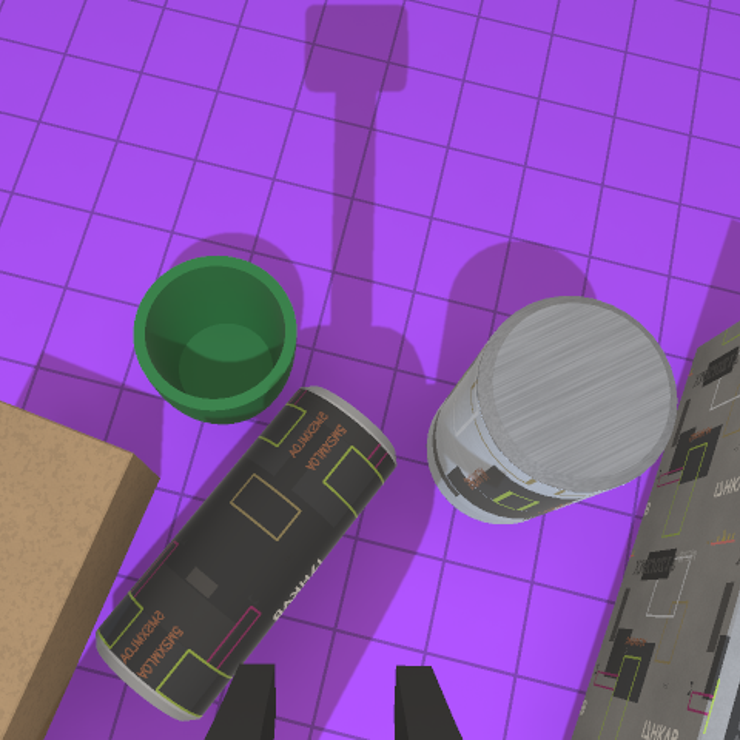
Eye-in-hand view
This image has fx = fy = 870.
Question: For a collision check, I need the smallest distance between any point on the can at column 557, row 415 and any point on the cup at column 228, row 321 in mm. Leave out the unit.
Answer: 64

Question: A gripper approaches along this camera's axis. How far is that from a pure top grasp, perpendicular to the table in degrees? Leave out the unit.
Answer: 16

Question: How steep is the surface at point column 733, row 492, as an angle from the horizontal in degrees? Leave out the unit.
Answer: 90

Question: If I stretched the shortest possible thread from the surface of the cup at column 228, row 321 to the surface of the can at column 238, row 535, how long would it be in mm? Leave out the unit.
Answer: 5

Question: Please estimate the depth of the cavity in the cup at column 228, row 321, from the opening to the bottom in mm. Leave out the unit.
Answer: 54

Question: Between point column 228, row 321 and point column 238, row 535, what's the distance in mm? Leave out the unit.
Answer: 109

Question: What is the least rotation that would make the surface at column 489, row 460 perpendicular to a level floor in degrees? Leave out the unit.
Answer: 0

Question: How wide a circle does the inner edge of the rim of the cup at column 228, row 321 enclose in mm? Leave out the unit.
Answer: 55

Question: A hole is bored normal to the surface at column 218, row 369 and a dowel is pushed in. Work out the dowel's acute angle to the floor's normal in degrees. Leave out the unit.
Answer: 0

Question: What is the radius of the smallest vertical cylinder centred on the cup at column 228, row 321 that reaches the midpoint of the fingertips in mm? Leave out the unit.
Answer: 127

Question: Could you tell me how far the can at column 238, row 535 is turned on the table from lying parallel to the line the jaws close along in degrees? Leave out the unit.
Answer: 52

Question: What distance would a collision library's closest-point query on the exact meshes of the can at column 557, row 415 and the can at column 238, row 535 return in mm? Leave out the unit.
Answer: 17

